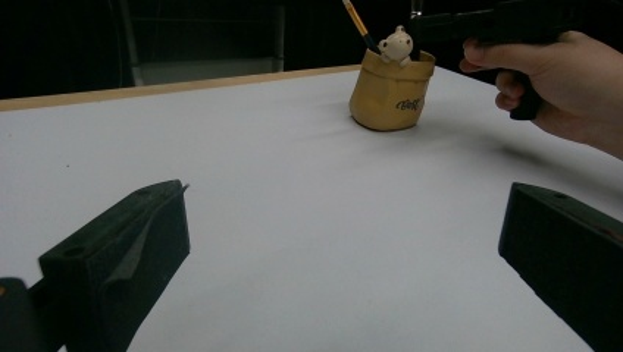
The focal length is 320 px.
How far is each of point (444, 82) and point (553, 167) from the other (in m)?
0.277

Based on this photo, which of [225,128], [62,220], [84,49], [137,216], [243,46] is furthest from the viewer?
[243,46]

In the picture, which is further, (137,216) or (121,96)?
(121,96)

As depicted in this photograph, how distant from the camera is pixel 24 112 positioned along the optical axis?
31.6cm

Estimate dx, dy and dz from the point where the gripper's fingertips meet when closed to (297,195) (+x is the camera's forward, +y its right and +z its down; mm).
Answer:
(131, -21, 7)

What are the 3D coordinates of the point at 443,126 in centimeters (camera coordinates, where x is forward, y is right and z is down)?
(38.6, 15.9, -6.0)

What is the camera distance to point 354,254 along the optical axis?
0.656 feet

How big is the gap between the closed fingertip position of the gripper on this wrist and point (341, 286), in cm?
8.5

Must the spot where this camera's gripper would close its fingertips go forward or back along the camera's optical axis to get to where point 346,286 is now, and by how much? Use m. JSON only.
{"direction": "forward", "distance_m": 0.065}

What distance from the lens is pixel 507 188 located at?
0.283m

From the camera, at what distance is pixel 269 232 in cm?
20.8

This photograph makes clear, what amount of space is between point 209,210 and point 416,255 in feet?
0.464

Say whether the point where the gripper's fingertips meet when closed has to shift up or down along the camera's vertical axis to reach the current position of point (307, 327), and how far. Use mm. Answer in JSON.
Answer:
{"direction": "down", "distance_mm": 67}

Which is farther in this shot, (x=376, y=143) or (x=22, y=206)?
(x=376, y=143)

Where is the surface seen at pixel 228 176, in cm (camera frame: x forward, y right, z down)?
(25.7, -6.7, 0.0)

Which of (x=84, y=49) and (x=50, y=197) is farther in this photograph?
(x=84, y=49)

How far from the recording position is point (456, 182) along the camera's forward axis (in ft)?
0.929

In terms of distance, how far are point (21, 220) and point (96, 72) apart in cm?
153.3

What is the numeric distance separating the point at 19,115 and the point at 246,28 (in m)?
1.513

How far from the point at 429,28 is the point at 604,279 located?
29.8cm

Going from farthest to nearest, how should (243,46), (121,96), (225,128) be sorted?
(243,46) > (121,96) > (225,128)

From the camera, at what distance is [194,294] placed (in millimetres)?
165

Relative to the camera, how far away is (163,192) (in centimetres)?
7.8

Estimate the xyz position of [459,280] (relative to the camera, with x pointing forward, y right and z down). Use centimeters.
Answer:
(19.0, 8.8, 6.3)

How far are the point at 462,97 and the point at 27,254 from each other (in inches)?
20.81

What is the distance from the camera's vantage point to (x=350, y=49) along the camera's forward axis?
170.5cm

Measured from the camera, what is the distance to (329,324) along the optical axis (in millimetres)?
158
